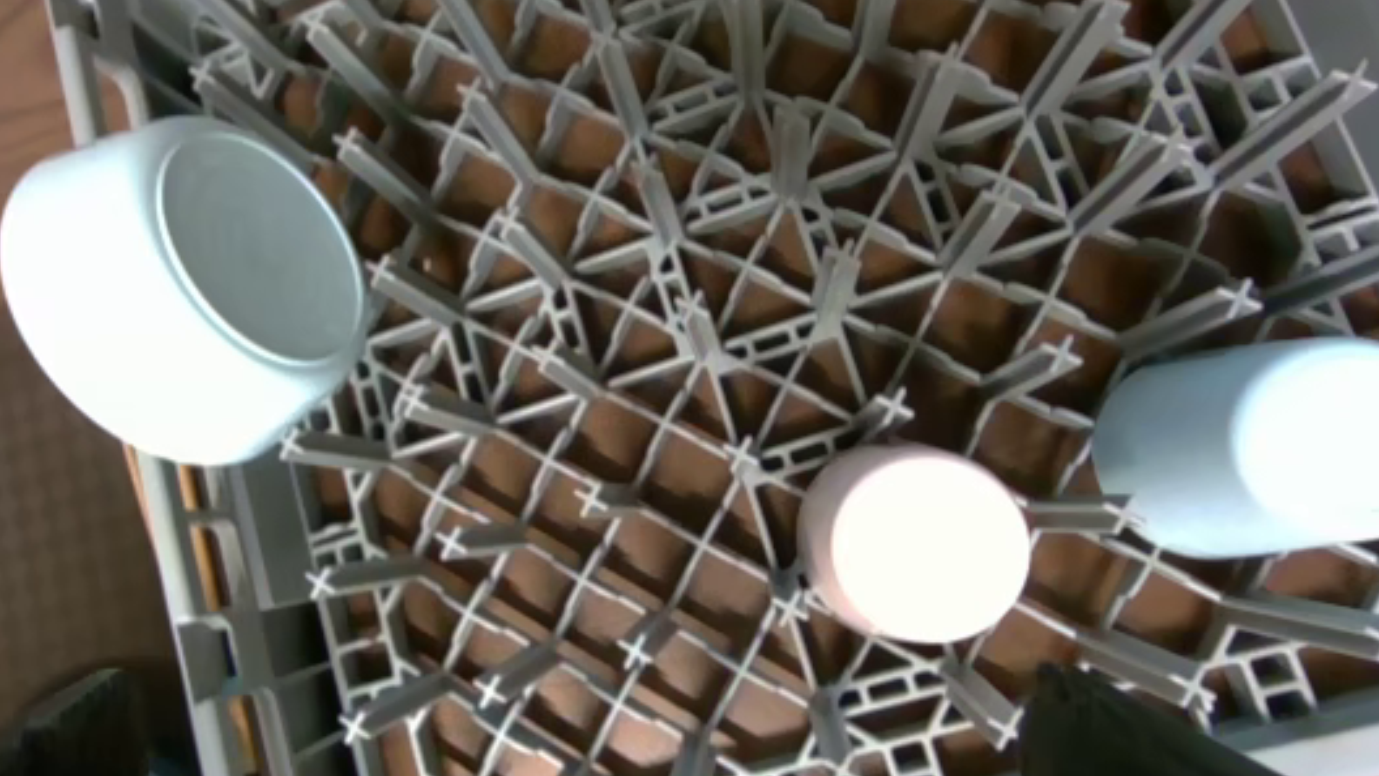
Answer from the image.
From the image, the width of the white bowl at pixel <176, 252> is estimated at 11 cm.
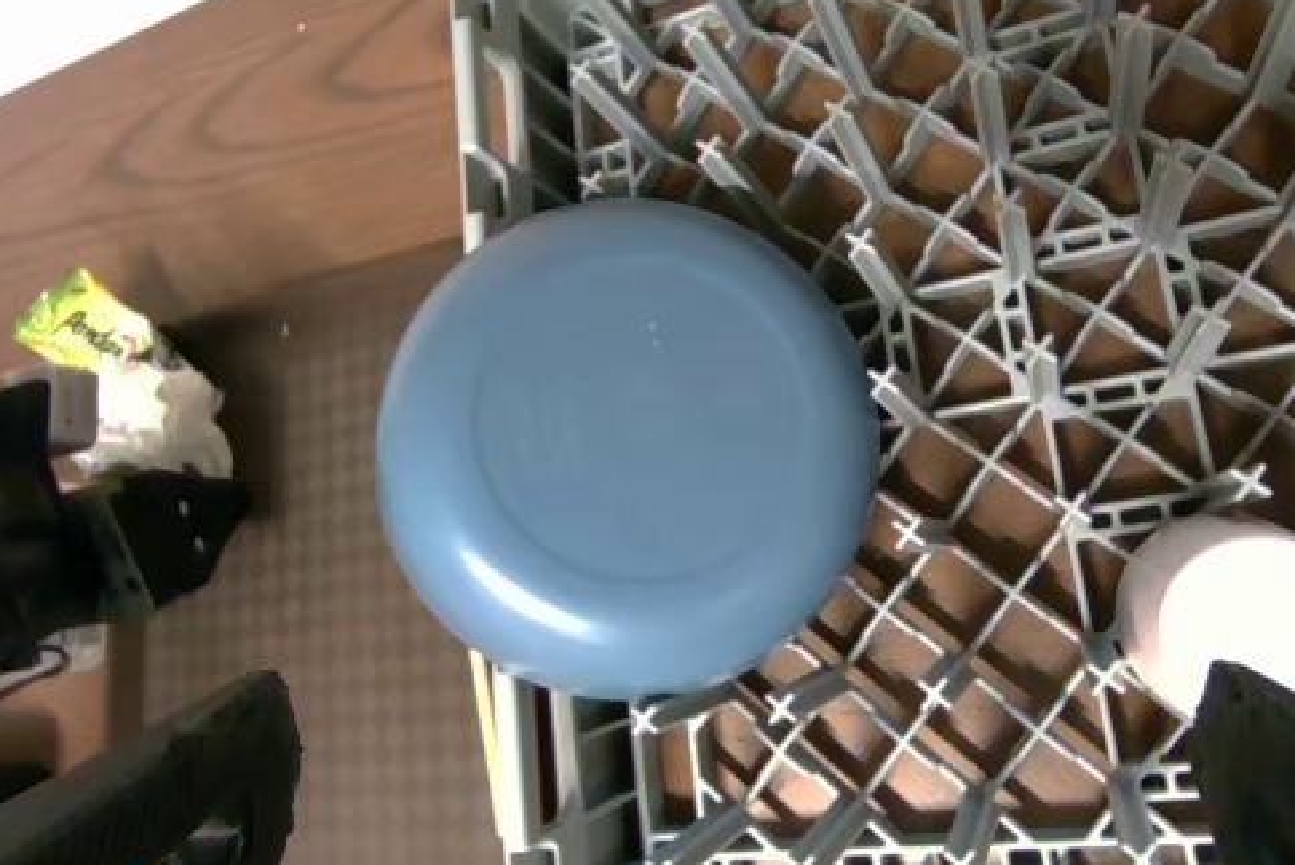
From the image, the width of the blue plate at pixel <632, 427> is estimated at 18 cm.
